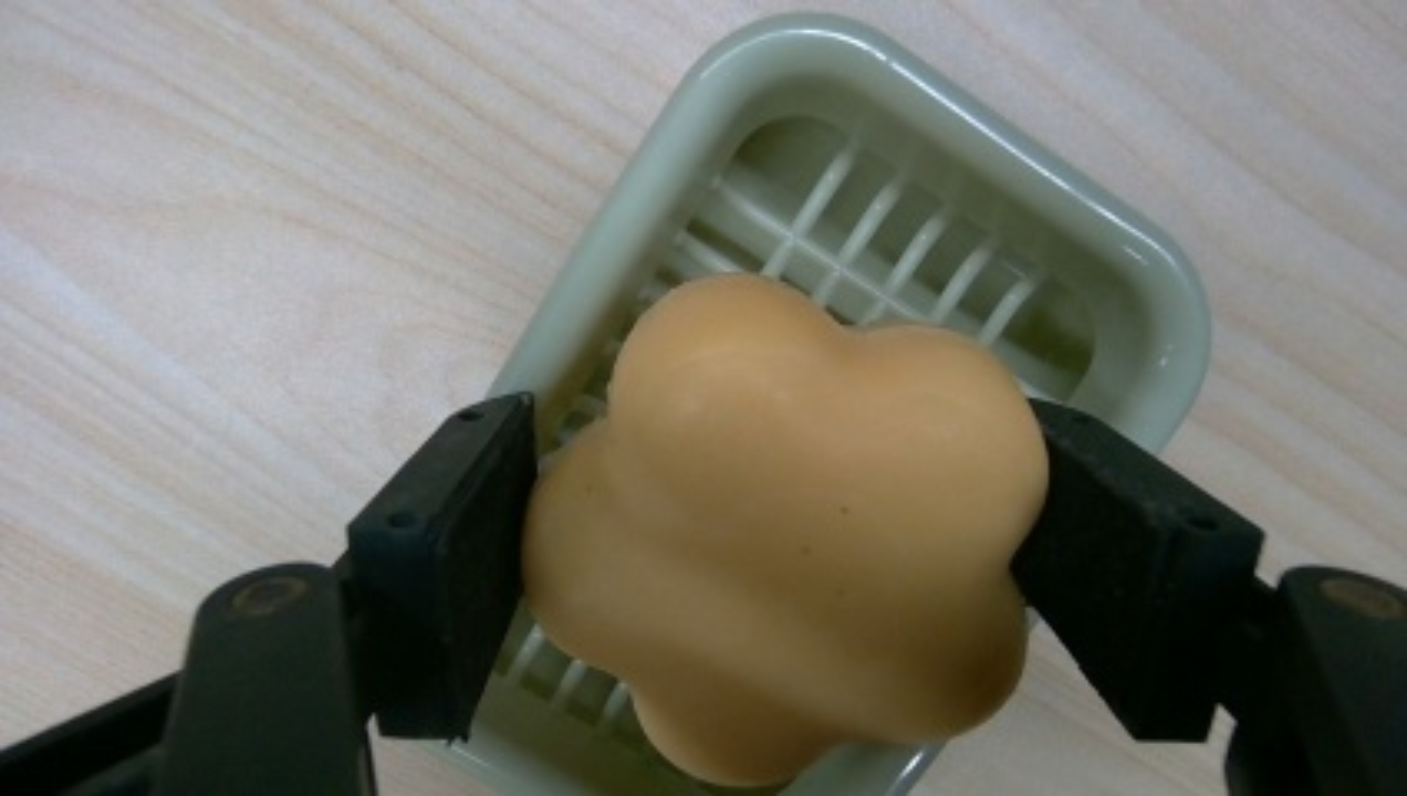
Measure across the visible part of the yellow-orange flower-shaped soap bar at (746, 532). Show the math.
Real span ≈ 5.7 cm
Endpoints: (546, 475), (1021, 611)
Span in pixels = √((1021 − 546)² + (611 − 475)²) = 494 px
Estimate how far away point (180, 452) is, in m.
0.136
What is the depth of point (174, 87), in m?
0.127
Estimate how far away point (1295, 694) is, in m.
0.057
